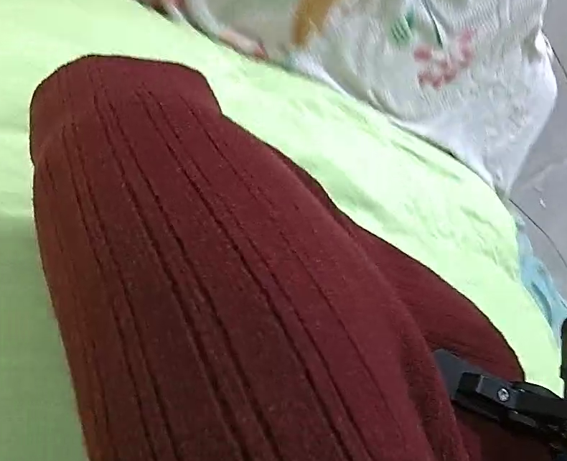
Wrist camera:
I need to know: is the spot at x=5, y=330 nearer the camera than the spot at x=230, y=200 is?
no
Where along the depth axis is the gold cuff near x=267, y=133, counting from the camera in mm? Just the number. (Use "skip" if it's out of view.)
skip
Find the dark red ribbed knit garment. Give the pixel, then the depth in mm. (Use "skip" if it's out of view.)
x=231, y=340, 78 mm
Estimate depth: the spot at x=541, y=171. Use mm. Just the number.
1381
